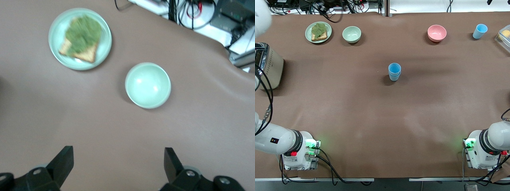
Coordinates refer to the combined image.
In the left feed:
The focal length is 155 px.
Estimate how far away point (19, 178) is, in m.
0.106
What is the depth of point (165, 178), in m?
0.502
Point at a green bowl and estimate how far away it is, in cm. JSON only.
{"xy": [148, 85], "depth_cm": 51.0}
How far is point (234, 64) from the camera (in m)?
0.521
